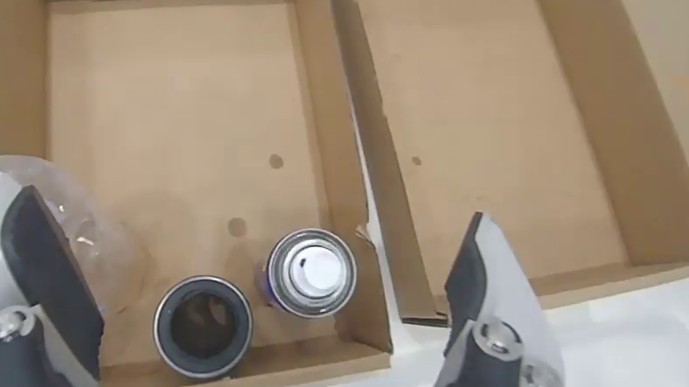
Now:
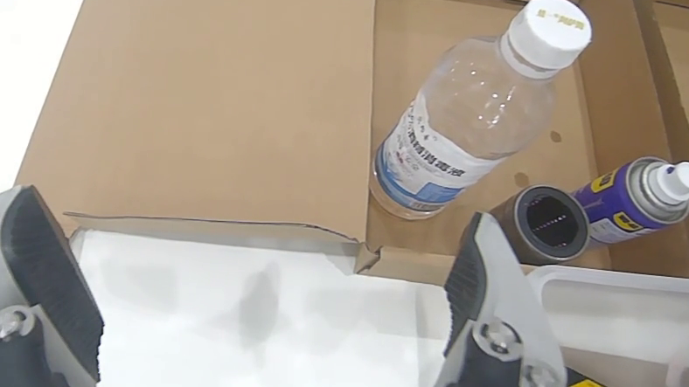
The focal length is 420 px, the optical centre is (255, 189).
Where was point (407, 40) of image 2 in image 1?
[92, 75]
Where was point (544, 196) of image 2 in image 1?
[195, 293]
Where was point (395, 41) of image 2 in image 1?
[78, 79]
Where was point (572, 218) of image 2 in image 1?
[231, 313]
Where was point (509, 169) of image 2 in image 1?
[220, 215]
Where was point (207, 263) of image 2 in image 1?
out of view
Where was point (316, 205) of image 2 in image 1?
out of view
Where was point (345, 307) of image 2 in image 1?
out of view
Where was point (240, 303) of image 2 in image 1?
out of view
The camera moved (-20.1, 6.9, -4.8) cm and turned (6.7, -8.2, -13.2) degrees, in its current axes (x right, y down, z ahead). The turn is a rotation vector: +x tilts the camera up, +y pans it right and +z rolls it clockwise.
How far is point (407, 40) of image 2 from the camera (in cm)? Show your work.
Same point in image 1: (92, 75)
Lens distortion: small
With the camera's turn undone = (92, 75) rotated by (-6.7, 8.2, 13.2) degrees = (183, 104)
Disparity in x = 183 - 407 = -224 px
Pixels from centre = 183 - 255 = -72 px
Depth = (focal length × move right - pixels from centre × move ahead) / disparity = (420 × (-20.1) - (-72) × (-4.8)) / (-224) = (-8442 - 345.6) / (-224) = -8787.6 / (-224) = 39.2 cm
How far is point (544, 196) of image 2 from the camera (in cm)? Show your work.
Same point in image 1: (195, 293)
Lens distortion: too large to triangulate
Depth by eye ≈ 26.3 cm
